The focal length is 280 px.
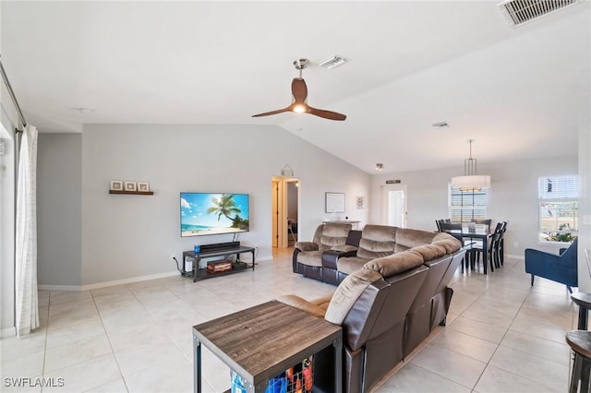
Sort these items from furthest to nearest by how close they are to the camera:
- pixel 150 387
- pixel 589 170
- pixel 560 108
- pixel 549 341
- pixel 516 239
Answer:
1. pixel 516 239
2. pixel 560 108
3. pixel 589 170
4. pixel 549 341
5. pixel 150 387

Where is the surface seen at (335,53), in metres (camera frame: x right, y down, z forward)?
(0.41, -1.47, 2.86)

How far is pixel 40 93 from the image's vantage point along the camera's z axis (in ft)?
9.73

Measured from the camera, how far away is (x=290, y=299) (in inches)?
83.0

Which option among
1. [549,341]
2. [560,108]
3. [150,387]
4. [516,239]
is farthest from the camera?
[516,239]

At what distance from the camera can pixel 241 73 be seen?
3.08 m

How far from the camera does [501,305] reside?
3.63m

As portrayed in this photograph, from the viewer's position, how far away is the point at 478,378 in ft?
7.00

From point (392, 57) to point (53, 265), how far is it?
5.57 m

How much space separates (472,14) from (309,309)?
280 centimetres

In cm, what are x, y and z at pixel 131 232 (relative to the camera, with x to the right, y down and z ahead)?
(-278, 62, 470)

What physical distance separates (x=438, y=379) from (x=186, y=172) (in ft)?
15.9

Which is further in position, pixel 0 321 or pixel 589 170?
pixel 589 170

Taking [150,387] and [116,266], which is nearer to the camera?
[150,387]

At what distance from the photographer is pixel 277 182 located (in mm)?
8539

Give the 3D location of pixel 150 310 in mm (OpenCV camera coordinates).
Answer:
(-1826, 1432, 3480)

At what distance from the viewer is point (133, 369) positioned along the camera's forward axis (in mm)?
2273

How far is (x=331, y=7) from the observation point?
2094 millimetres

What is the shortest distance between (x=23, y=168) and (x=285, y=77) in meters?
2.99

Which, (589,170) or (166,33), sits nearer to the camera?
(166,33)

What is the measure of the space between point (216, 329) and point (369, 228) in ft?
12.0

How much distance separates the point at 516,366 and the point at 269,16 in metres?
3.44

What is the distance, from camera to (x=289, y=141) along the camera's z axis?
7.00 m
